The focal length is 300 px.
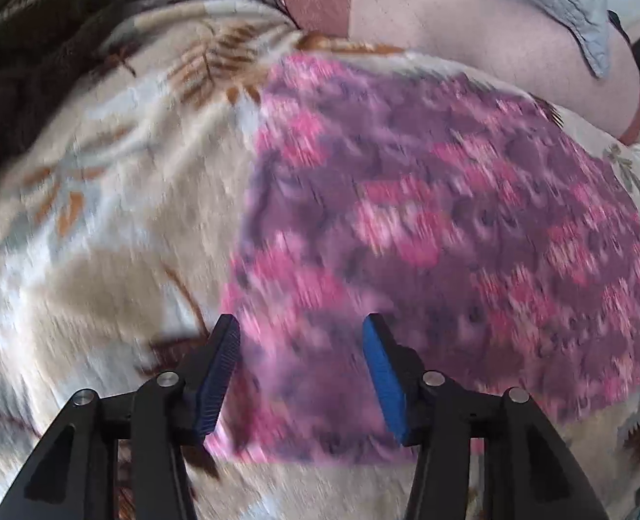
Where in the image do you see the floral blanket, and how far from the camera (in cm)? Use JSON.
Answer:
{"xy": [86, 227], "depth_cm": 13.9}

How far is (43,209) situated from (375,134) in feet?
0.86

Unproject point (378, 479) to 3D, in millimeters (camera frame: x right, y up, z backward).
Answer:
(32, -113, -123)

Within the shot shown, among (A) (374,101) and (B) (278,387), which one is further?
(A) (374,101)

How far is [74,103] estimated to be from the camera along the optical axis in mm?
199

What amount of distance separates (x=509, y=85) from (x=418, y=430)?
17.58 inches

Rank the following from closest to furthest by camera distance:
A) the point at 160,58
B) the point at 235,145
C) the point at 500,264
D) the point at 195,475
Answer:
the point at 195,475
the point at 500,264
the point at 235,145
the point at 160,58

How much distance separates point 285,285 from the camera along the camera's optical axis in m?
0.15

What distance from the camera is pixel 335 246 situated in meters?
0.16

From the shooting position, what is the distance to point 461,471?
0.155 ft

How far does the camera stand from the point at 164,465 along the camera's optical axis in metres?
0.05

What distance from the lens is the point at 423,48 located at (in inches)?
12.63

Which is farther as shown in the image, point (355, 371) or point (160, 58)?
point (160, 58)

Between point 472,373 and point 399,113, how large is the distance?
0.20 meters

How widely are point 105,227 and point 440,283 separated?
0.19 metres

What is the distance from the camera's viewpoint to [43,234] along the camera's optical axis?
141 millimetres

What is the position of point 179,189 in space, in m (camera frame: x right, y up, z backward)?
(-0.087, 0.043, -0.169)

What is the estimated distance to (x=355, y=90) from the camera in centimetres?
21.7
